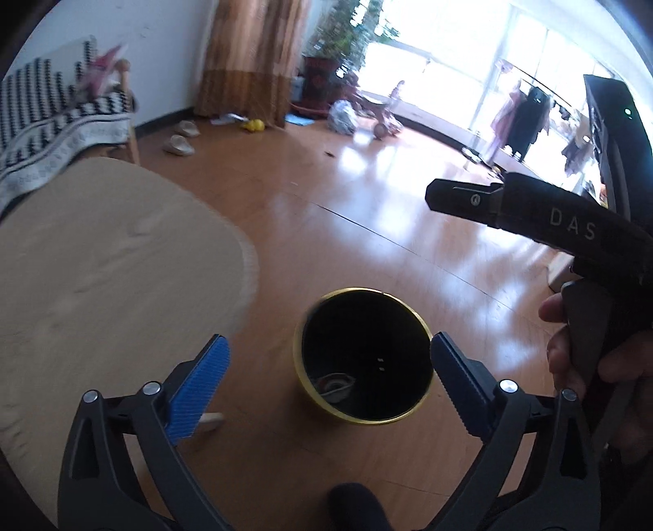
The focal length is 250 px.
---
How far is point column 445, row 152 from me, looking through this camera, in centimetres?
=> The depth is 227.2 centimetres.
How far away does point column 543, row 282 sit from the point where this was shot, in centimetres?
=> Looks like 110.8 centimetres.
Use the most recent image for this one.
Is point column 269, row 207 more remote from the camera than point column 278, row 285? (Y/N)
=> Y
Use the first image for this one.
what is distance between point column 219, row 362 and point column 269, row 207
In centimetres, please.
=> Best guess: 94.0 centimetres.
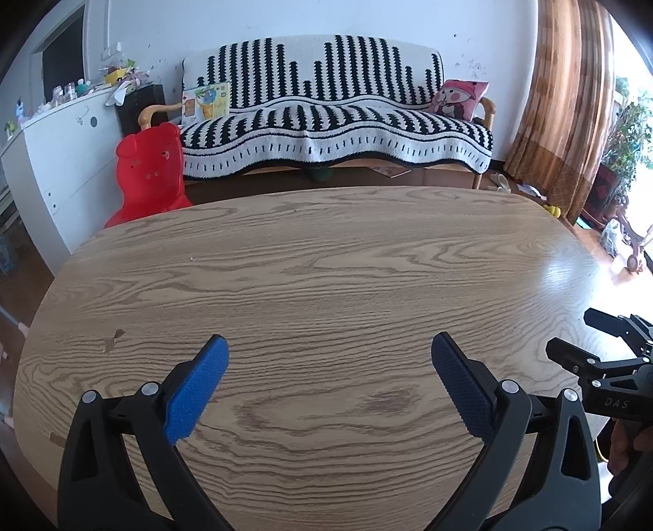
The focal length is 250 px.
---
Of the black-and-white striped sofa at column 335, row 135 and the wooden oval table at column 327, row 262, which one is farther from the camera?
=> I think the black-and-white striped sofa.
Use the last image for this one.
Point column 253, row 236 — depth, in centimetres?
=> Looks like 35.0 centimetres.
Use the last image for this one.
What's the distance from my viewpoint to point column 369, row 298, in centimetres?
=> Close to 27.1 centimetres.
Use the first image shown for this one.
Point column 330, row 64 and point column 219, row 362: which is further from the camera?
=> It's point column 330, row 64.
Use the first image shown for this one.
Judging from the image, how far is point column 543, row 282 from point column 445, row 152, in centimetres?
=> They're about 175.3 centimetres apart.
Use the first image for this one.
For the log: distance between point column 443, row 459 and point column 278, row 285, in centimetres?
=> It comes to 69.3 centimetres.
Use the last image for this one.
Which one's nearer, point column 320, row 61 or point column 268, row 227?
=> Point column 268, row 227 is nearer the lens.
